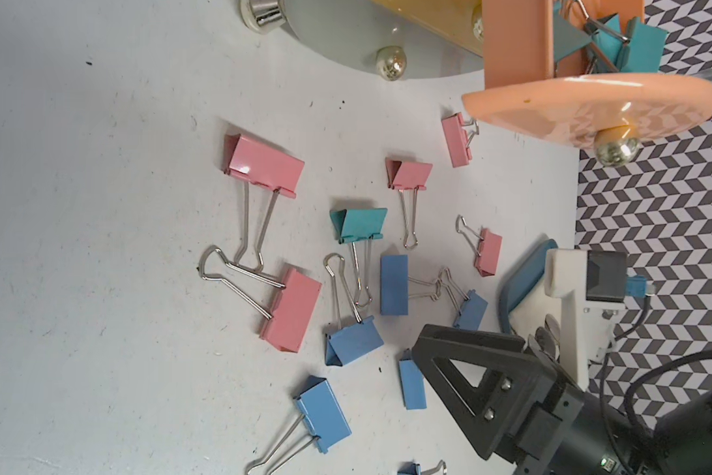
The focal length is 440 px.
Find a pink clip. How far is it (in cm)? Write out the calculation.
Pixel: (259, 163)
Edges: (231, 153), (298, 178)
Size in pixels = sqrt((298 - 231)^2 + (178 - 153)^2) = 72 px
Physical size: about 5.1 cm
Distance from the camera = focal length * physical size / size in pixels = 440 * 5.1 / 72 = 31.2 cm
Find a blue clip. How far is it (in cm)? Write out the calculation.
Pixel: (407, 394)
Edges: (408, 351), (416, 409)
Size in pixels = sqrt((416 - 408)^2 + (409 - 351)^2) = 59 px
Physical size: about 5.6 cm
Distance from the camera = focal length * physical size / size in pixels = 440 * 5.6 / 59 = 41.8 cm
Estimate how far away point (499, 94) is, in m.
0.171
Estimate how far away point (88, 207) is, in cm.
22.9
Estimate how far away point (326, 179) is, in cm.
35.9
